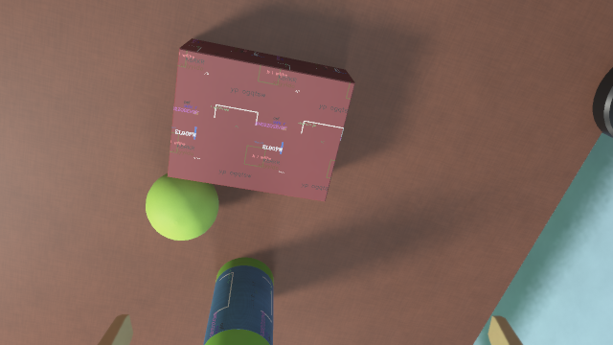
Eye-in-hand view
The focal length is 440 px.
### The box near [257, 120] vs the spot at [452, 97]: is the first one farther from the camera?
No

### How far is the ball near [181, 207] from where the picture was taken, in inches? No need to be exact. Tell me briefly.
The ball near [181, 207] appears at a camera distance of 15 in.

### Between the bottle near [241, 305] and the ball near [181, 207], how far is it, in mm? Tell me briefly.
The distance from the ball near [181, 207] to the bottle near [241, 305] is 110 mm.

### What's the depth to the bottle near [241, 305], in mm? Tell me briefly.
From where the picture was taken, the bottle near [241, 305] is about 417 mm away.

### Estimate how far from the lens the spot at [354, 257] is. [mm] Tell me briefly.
The camera is separated from the spot at [354, 257] by 496 mm.

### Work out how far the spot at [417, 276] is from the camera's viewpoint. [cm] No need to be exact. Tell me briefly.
The camera sees the spot at [417, 276] at a depth of 51 cm.

